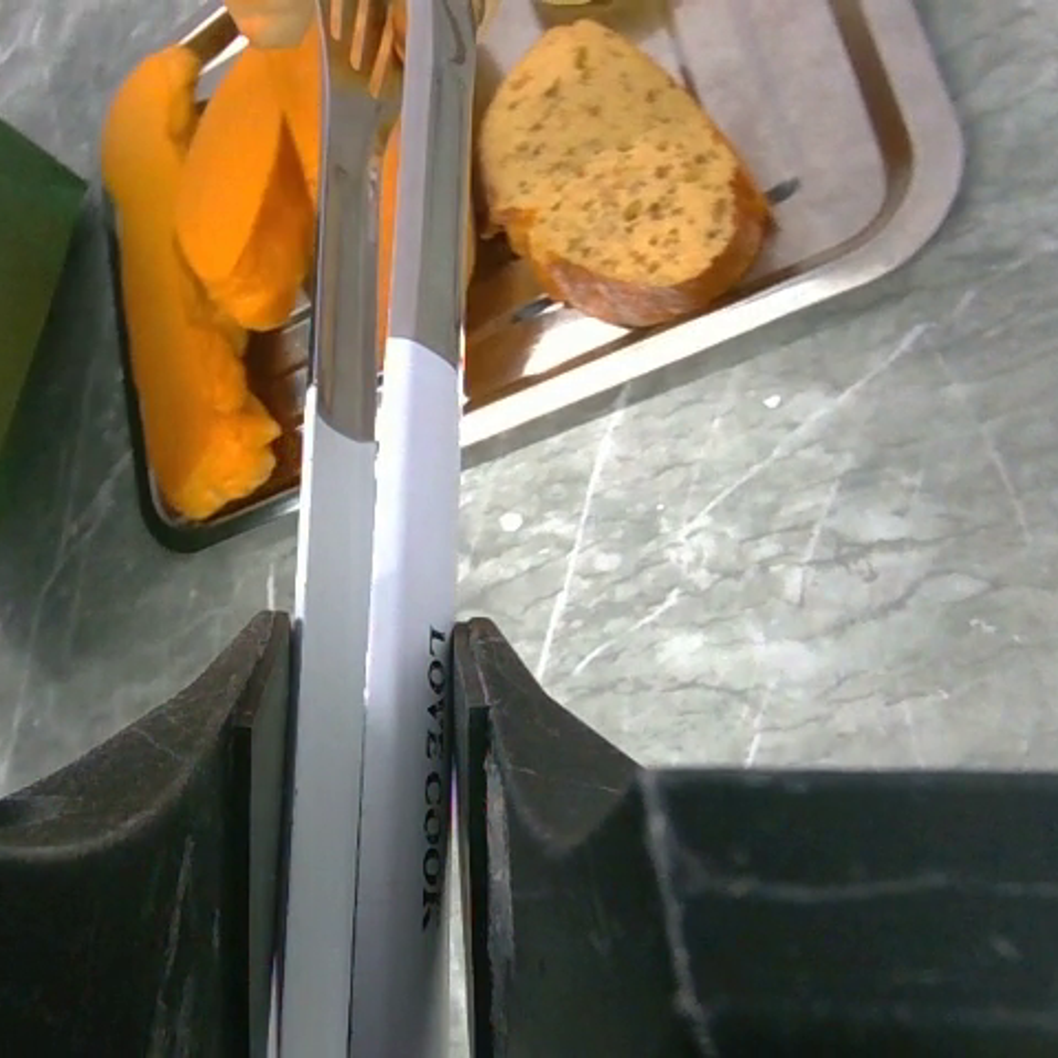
### Measuring x from the photo's centre, increasing to the right, is the tray at (807, 71)'s horizontal error negative or positive?
Positive

### If a crop mistakenly cut the part of the tray at (807, 71) out of the photo, which half was kept, left or right?
Left

